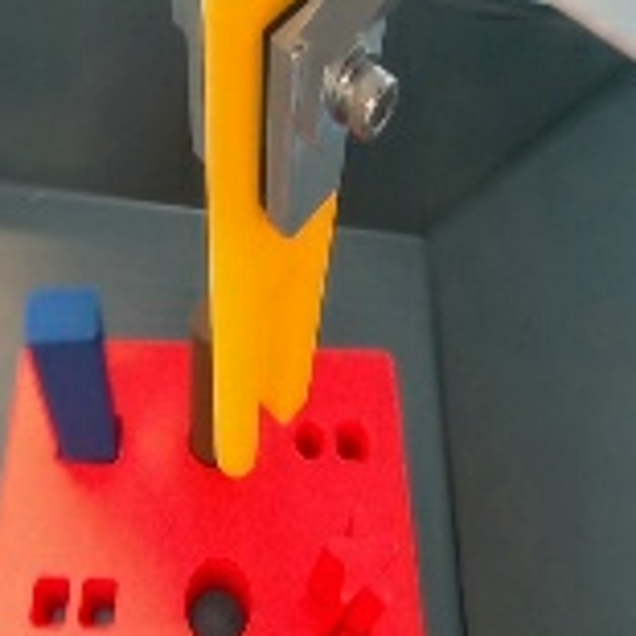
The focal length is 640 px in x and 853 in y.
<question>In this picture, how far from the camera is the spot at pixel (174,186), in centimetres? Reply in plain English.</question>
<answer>The spot at pixel (174,186) sits 48.7 centimetres from the camera.</answer>
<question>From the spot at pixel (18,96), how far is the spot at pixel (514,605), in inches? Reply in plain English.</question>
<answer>The distance separating the spot at pixel (18,96) and the spot at pixel (514,605) is roughly 16.0 inches.</answer>
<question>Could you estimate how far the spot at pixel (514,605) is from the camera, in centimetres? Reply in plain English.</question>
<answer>The depth of the spot at pixel (514,605) is 38.4 centimetres.</answer>
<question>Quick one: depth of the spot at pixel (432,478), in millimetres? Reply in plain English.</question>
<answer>In camera coordinates, the spot at pixel (432,478) has a depth of 442 millimetres.</answer>
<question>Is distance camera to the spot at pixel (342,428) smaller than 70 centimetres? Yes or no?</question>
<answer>Yes</answer>
